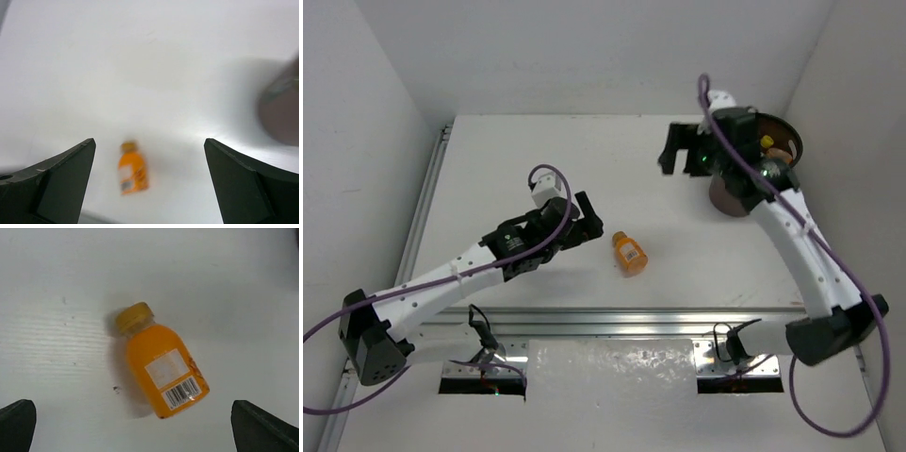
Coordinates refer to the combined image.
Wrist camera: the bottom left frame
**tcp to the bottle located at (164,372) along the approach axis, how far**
0.115 metres.

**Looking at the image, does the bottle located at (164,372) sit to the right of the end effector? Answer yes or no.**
Yes.

